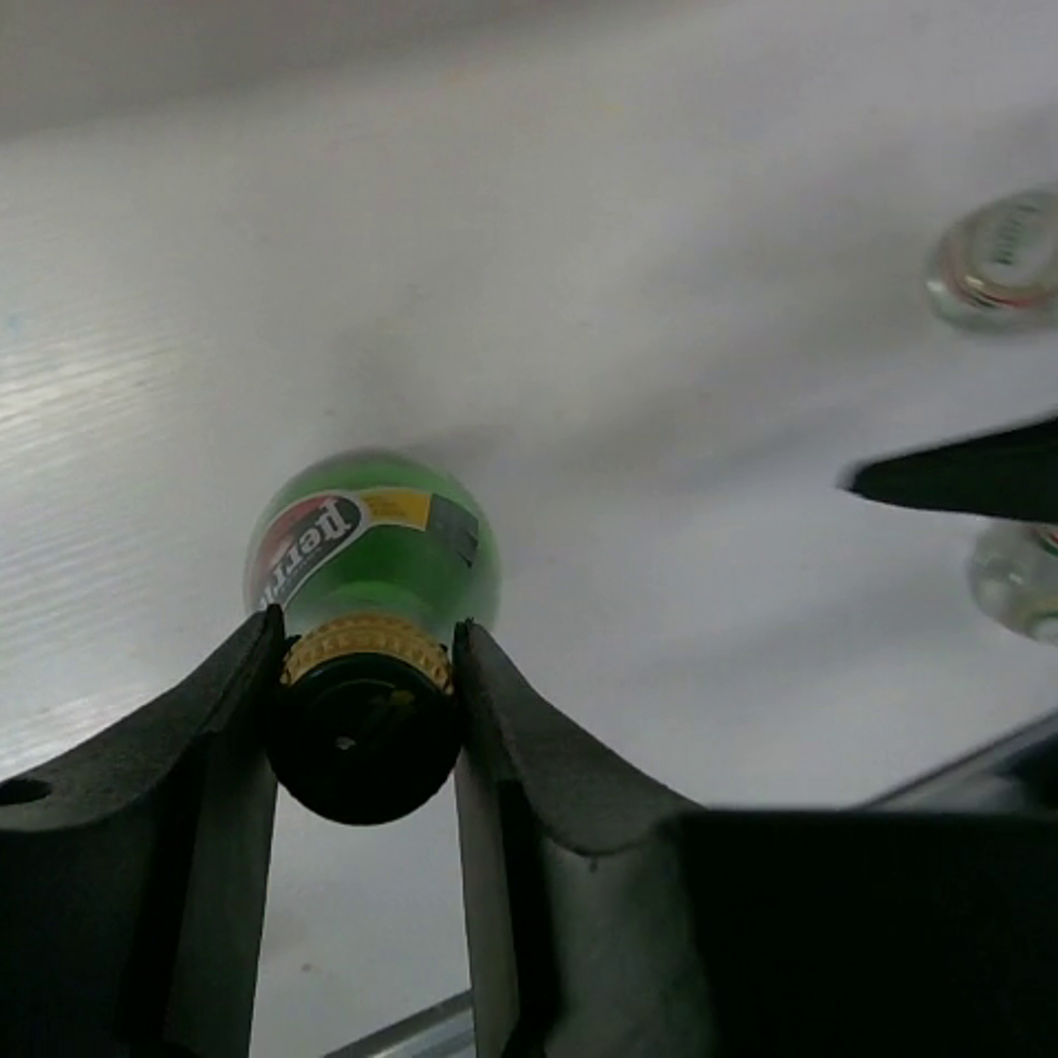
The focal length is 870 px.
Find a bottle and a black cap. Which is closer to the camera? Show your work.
Bottle: pixel (1032, 258), depth ≈ 36.6 cm
Black cap: pixel (360, 732), depth ≈ 9.4 cm
Depths: 9.4 < 36.6
Closer to the camera: black cap
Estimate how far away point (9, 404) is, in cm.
34.3
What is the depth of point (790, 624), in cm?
43.7
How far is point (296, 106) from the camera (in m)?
0.355
